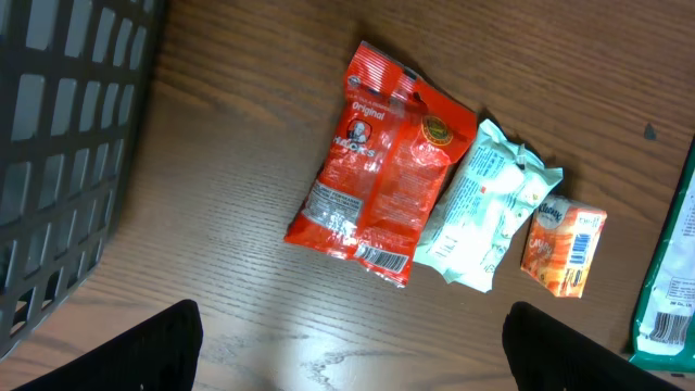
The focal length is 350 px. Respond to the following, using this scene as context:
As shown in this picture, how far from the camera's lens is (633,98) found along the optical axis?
0.990 ft

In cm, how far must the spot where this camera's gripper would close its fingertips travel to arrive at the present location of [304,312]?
24.1

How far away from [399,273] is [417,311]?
0.063 m

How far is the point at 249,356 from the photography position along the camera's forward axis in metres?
0.327

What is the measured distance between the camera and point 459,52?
282mm

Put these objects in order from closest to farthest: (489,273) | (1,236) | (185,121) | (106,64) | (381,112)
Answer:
(1,236)
(106,64)
(381,112)
(185,121)
(489,273)

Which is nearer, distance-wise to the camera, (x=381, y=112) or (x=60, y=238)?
(x=60, y=238)

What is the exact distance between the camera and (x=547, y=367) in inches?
2.99

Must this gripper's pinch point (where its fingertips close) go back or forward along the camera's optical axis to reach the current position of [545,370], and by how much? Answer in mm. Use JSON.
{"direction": "back", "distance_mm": 18}

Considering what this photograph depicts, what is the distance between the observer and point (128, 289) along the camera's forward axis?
0.303m

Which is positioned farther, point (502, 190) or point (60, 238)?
point (502, 190)

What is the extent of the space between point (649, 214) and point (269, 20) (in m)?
0.379

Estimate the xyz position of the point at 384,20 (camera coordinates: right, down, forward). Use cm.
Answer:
(2.7, -13.6, 27.2)

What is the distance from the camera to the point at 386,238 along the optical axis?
0.276 metres

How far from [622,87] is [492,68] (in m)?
0.118

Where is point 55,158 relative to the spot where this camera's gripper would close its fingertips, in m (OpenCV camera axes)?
(-0.137, -0.052, 0.069)

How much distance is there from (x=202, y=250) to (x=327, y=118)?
0.505ft

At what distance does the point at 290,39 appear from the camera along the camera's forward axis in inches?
10.63

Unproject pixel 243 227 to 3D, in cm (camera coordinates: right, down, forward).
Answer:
(-9.0, 2.7, 29.9)

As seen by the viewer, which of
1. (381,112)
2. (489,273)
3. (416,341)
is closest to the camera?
(381,112)

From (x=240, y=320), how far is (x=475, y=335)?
0.223 meters

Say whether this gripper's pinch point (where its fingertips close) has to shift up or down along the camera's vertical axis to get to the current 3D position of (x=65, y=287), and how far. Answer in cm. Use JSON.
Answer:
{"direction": "down", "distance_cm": 2.3}

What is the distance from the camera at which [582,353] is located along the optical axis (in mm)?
66

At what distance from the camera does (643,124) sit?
0.308m

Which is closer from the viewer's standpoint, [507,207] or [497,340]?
[507,207]

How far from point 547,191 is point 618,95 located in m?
0.109

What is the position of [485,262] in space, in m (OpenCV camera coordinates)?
(0.115, 0.056, 0.296)
